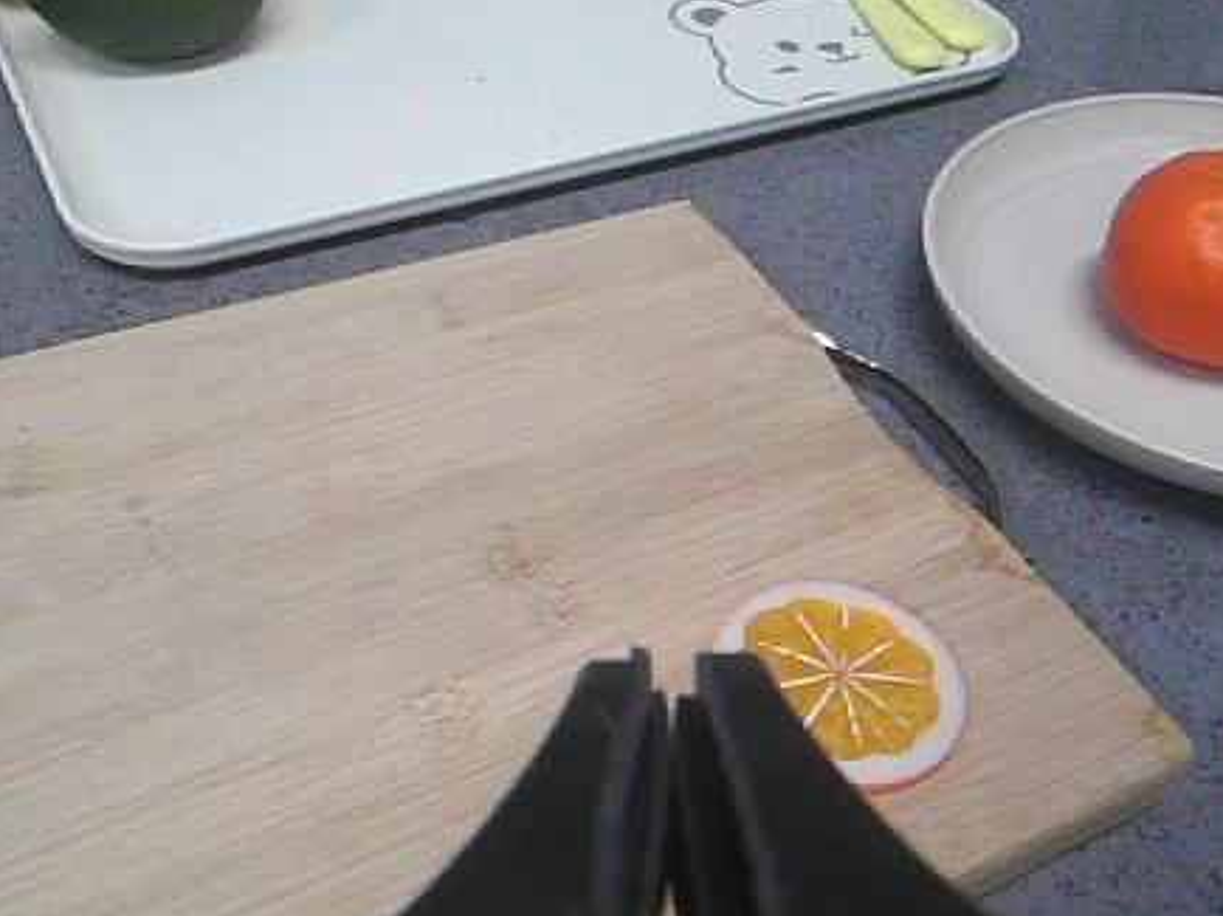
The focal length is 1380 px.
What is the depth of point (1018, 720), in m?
0.316
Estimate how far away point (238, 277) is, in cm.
43.2
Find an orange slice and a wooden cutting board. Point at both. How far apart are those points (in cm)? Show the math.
Orange slice: at (872, 680), depth ≈ 31.5 cm
Wooden cutting board: at (176, 629), depth ≈ 31.4 cm
Offset across the image ≈ 15.8 cm
Depth offset = 31.5 - 31.4 = 0.1 cm
Straight-line distance = √(offset across the image² + depth offset²) = √(15.8² + 0.1²) = 15.8 cm
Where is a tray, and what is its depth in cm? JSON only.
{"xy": [519, 12], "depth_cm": 57.1}
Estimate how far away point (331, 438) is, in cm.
36.3
